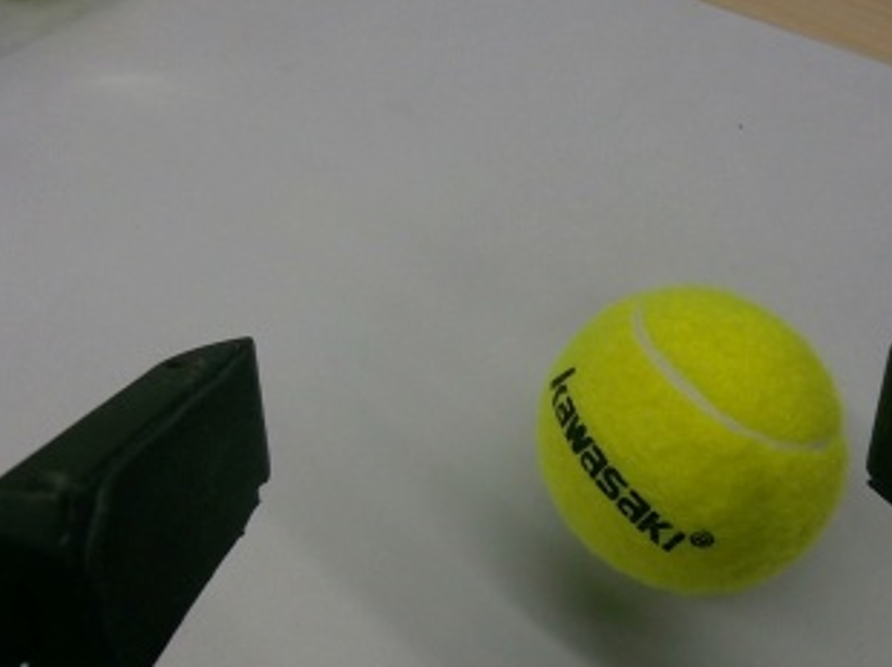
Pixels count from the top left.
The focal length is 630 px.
Measure the width of the tennis ball seen at (692, 441) from the image. Give it in centimeters. 6 cm
